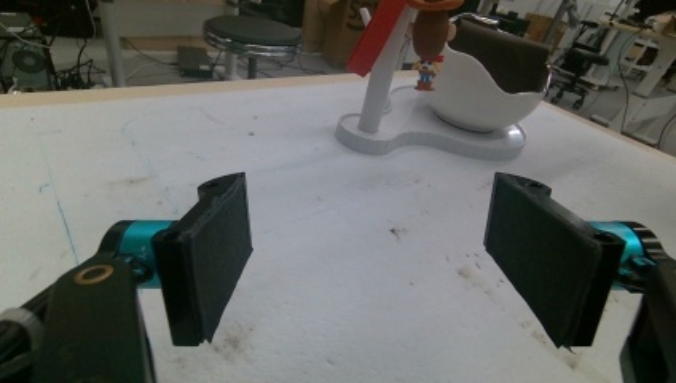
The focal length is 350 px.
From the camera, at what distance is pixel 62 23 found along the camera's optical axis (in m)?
1.689

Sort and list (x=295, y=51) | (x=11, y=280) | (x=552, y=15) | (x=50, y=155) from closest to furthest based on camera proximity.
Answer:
(x=11, y=280)
(x=50, y=155)
(x=295, y=51)
(x=552, y=15)

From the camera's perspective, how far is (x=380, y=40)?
26.6 centimetres

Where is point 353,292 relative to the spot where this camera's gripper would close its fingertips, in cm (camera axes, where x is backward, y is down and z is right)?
(-7.7, 4.8, -0.1)

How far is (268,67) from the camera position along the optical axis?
221.1 cm

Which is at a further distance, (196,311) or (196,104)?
(196,104)

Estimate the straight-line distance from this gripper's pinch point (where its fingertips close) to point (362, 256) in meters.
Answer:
0.106

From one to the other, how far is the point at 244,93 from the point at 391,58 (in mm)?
172

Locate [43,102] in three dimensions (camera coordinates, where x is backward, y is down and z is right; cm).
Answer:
(-28.4, -7.3, -24.4)

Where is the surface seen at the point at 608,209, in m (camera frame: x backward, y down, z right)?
(-0.327, 0.017, 0.257)

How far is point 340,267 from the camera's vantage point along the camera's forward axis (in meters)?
0.203

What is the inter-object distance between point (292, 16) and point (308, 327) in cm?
276.7

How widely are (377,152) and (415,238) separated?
0.359 feet

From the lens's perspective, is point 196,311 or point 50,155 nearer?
point 196,311

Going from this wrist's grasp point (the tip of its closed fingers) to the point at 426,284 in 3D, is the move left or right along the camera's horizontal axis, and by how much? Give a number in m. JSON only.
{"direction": "right", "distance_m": 0.043}

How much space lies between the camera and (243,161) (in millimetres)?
271

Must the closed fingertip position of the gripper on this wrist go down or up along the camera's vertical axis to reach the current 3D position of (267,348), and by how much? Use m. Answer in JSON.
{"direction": "down", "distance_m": 0.063}

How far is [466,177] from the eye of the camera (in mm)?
322

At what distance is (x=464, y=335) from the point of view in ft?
0.596

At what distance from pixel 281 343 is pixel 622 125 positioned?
3305 millimetres

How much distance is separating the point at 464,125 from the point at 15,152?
0.380m

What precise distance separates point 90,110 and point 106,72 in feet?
5.426

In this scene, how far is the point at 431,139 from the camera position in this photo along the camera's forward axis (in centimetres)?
35.5

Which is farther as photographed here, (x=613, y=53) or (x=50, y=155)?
(x=613, y=53)

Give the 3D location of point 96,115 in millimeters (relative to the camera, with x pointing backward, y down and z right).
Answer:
(-285, -63, -200)

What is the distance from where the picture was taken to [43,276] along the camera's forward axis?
0.162m

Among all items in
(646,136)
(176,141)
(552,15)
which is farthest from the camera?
(552,15)
